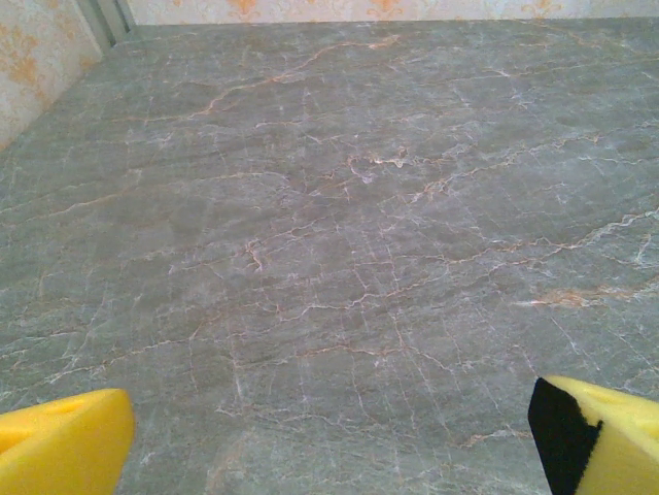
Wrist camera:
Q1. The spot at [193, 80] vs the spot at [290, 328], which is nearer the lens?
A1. the spot at [290, 328]

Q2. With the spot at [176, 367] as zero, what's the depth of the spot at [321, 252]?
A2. approximately 35 mm

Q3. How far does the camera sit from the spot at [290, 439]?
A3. approximately 158 mm

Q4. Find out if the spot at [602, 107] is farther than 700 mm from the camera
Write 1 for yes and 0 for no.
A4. 0

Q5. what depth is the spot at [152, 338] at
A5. approximately 192 mm

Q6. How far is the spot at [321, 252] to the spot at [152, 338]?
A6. approximately 93 mm

